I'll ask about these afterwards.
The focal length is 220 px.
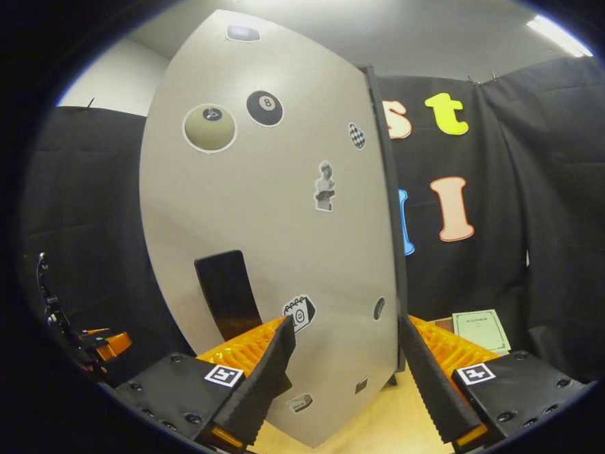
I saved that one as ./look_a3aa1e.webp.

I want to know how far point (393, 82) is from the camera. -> 0.805 m
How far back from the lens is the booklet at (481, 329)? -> 0.453 m
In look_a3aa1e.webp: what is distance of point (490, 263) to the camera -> 0.702 m
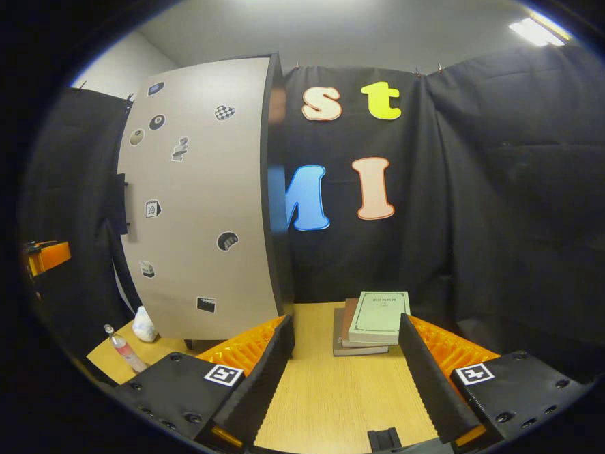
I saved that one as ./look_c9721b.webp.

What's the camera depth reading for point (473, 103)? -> 0.608 m
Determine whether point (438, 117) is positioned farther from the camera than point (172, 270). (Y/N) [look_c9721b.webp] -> Y
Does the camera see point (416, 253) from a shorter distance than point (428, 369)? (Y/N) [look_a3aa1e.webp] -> N
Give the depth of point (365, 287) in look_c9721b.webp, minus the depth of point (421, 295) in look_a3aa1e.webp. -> 0.149 m
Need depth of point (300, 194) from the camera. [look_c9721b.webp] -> 0.901 m
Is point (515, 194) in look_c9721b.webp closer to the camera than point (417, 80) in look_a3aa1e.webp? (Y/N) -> Y
